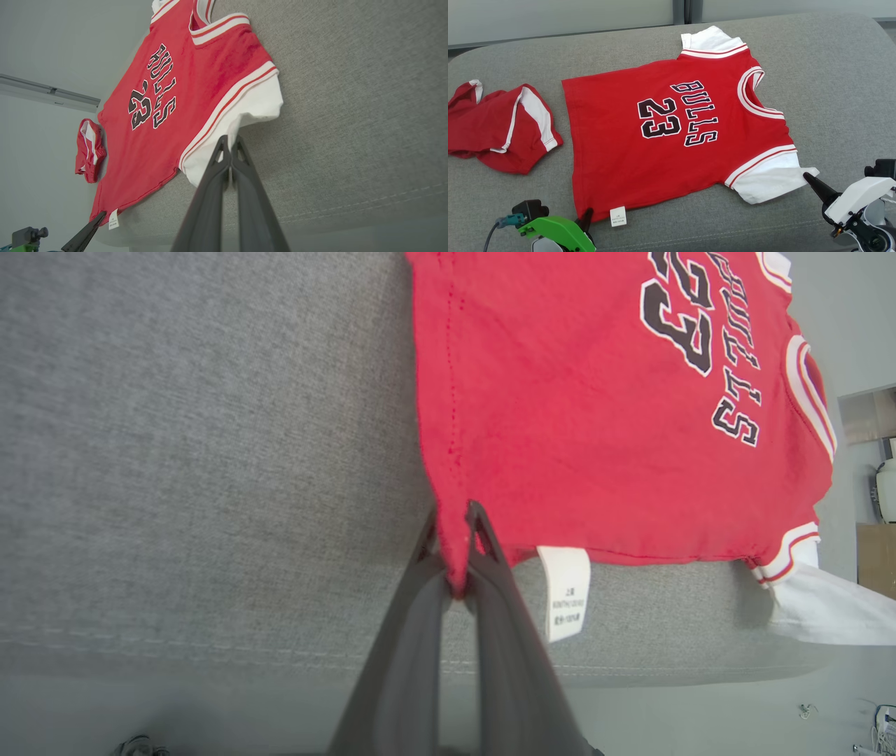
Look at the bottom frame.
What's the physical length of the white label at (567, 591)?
3.2 centimeters
